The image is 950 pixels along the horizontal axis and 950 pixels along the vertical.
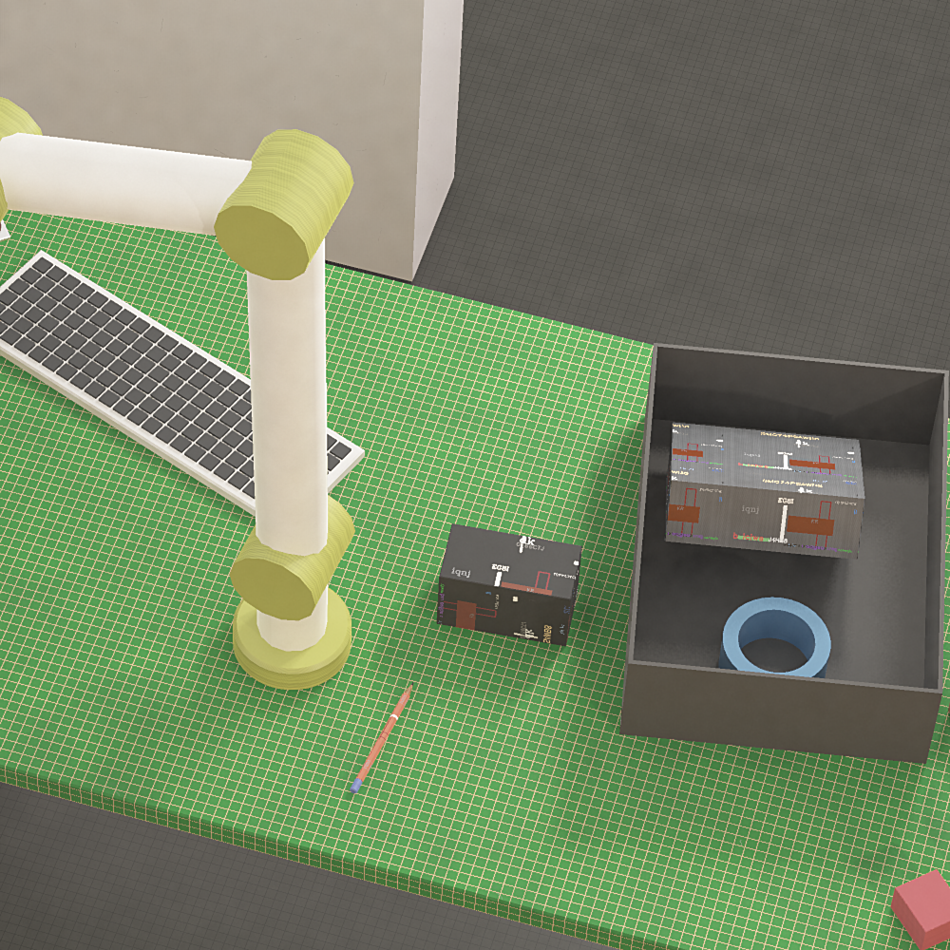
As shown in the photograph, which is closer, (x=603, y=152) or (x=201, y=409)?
(x=201, y=409)

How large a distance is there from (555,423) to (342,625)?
0.362 m

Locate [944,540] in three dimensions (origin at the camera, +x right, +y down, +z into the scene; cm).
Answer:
(46.0, 6.4, 389.4)

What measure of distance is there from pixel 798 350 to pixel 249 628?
1623mm

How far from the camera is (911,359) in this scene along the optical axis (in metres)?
5.347

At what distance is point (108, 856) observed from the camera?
4.814m

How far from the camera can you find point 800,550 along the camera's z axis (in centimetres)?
391.7

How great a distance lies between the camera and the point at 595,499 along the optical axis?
4.060m

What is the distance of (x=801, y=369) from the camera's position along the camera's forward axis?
13.252ft

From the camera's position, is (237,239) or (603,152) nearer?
(237,239)

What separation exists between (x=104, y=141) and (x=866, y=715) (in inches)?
74.35

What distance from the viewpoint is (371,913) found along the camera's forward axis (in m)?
4.780

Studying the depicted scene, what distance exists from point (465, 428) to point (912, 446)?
46.3cm

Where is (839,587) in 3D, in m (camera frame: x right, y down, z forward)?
(0.366, 0.113, 3.999)

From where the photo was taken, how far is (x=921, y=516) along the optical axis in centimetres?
405.9

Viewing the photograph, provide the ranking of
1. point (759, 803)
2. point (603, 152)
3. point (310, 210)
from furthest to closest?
point (603, 152)
point (759, 803)
point (310, 210)

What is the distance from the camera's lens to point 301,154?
3.405m
